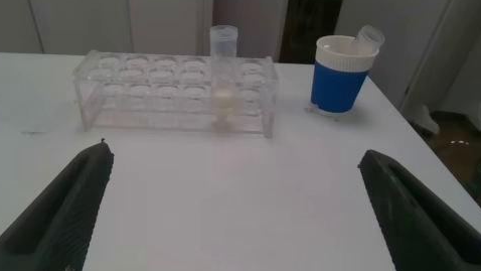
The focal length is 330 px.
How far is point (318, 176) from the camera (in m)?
0.358
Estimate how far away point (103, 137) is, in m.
0.402
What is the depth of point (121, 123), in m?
0.419
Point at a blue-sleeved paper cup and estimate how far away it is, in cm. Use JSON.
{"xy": [342, 66], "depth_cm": 40.4}
